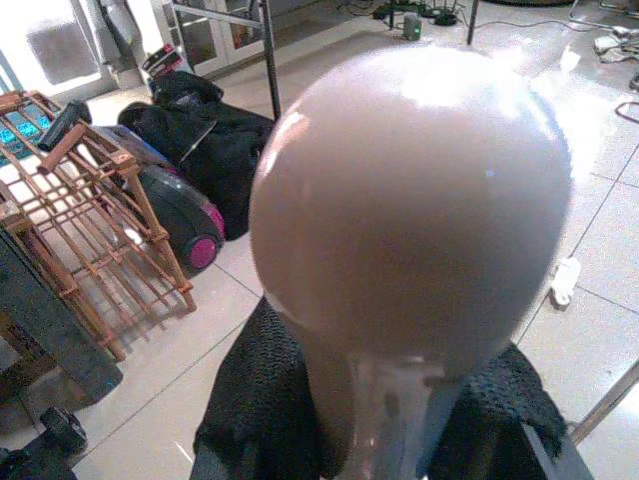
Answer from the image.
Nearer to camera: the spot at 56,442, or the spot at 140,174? The spot at 56,442 sits closer.
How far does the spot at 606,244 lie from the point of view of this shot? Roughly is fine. Estimated at 112 cm.
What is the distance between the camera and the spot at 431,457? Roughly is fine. Estimated at 6 cm.
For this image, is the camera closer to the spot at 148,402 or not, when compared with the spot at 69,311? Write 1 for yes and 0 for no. 0
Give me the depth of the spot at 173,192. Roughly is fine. I'd say 101 cm.
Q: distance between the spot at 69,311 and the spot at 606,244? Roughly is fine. Approximately 131 cm.
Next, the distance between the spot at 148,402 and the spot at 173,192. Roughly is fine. The distance is about 49 cm.
